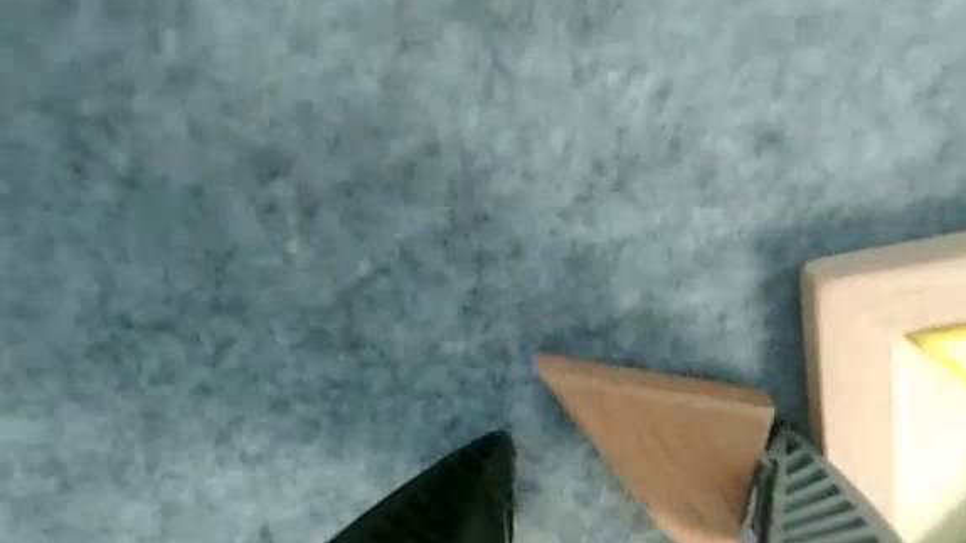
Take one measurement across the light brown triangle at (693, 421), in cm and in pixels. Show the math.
True size ≈ 2.3 cm
Endpoints: (622, 479), (737, 386)
Size in the image = √((737 - 622)² + (479 - 386)²) = 148 px
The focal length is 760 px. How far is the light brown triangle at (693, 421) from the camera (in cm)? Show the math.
Depth = focal length × true size / size in the image = 760 × 2.3 / 148 = 11.8 cm
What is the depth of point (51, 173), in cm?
10.8
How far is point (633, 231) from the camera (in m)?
0.11
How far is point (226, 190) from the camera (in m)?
0.11
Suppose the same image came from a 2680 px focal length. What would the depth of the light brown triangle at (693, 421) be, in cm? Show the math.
Depth = focal length × true size / size in the image = 2680 × 2.3 / 148 = 41.6 cm
